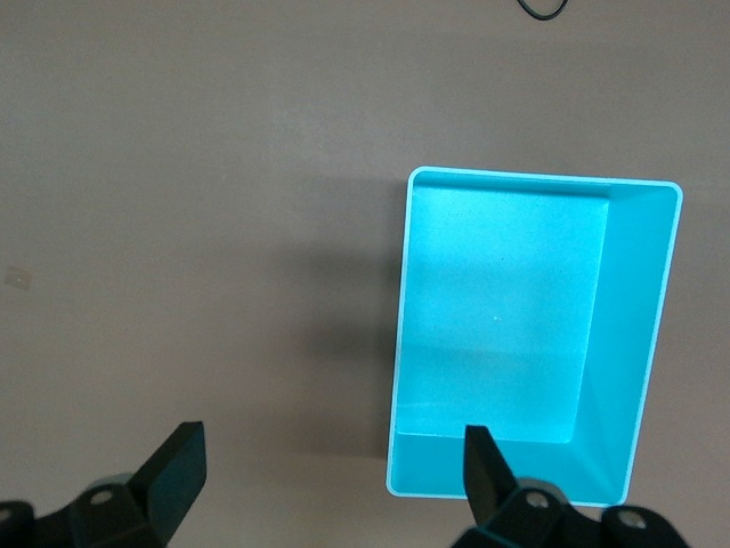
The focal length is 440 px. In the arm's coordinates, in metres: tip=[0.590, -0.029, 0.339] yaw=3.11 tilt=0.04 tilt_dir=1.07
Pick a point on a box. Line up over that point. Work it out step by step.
Box: at (502, 331)
Going straight down, the gripper lands at: (360, 284)
Gap right in the picture ~ 0.163 m
Gap up in the picture ~ -0.057 m
Picture right, in the arm's axes = (cos(yaw), sin(yaw)) = (cos(3.11), sin(3.11)) = (-1.000, 0.032)
Picture up, in the arm's axes = (-sin(yaw), cos(yaw)) = (-0.032, -1.000)
Move = gap right * picture right + gap up * picture up = 0.163 * (-1.000, 0.032) + (-0.057) * (-0.032, -1.000) = (-0.161, 0.062) m
New position = tip + move = (0.590, -0.029) + (-0.161, 0.062) = (0.429, 0.033) m
Distance to move = sqrt((-0.161)**2 + 0.062**2) = 0.173 m
Lined up to begin with (within 0.02 m)? 0.173 >= 0.02, so no
